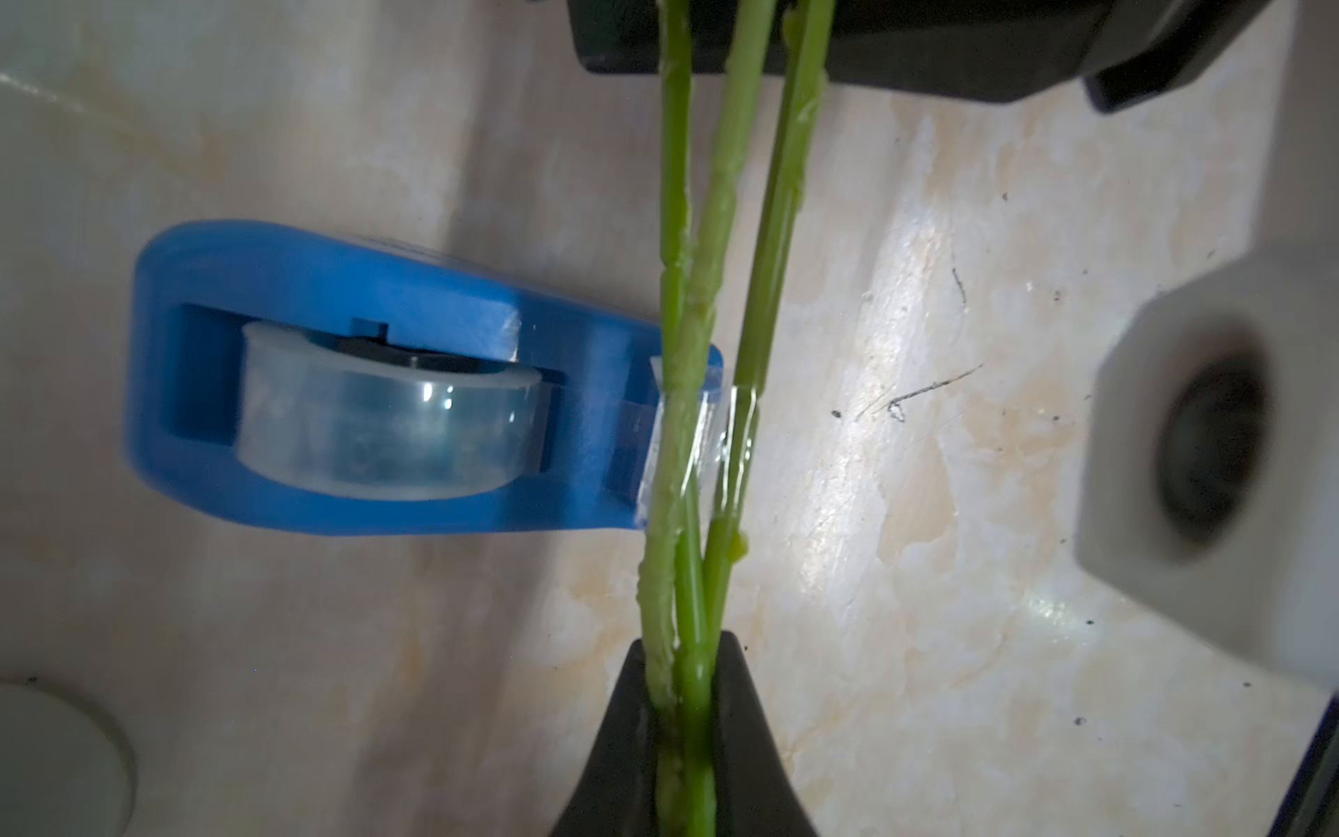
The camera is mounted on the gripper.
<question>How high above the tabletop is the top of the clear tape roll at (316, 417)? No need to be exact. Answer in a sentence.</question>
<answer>Its top is 0.06 m up.</answer>
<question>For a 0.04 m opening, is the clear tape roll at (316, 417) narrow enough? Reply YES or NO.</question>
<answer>YES</answer>
